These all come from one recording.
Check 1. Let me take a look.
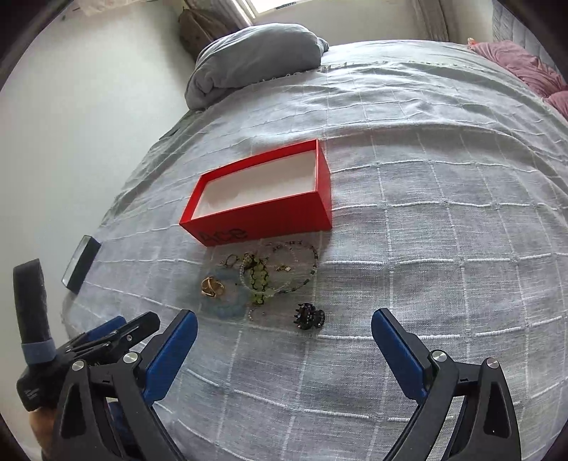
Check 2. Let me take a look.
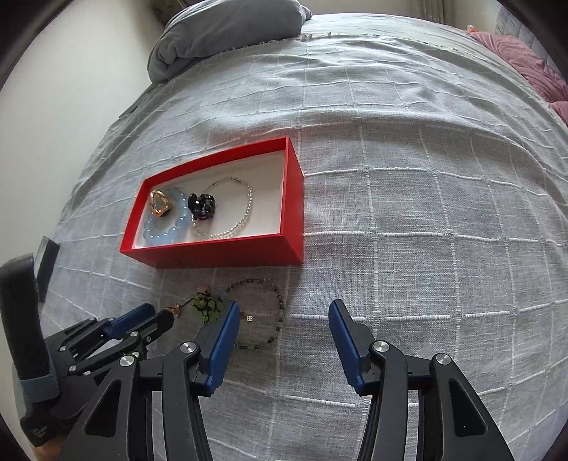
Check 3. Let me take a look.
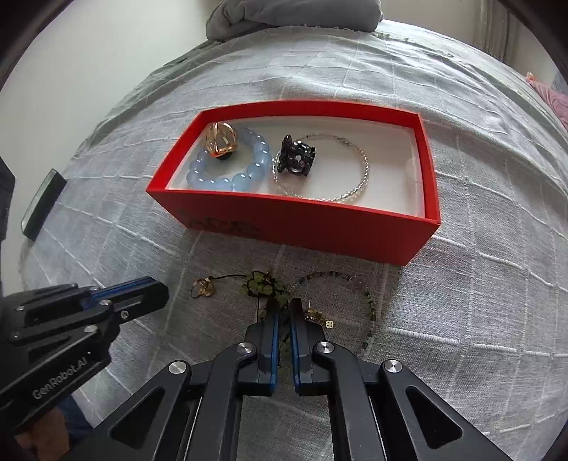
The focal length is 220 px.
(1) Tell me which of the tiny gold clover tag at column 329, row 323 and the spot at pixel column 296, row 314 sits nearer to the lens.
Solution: spot at pixel column 296, row 314
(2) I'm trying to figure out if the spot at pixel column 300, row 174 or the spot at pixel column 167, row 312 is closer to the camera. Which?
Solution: spot at pixel column 300, row 174
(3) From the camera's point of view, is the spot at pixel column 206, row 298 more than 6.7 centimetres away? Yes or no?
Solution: Yes.
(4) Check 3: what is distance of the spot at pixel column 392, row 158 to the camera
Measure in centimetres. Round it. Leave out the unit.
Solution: 12
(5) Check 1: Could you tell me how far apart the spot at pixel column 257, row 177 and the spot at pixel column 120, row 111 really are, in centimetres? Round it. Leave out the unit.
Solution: 164
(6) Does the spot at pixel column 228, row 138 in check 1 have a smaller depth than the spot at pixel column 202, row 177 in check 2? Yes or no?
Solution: No.
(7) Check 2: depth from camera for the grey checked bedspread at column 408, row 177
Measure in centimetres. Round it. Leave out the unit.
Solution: 18
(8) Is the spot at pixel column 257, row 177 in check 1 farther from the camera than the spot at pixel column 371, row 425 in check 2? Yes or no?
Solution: Yes.
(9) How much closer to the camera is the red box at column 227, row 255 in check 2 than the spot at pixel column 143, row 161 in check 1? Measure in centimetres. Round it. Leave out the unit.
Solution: 54
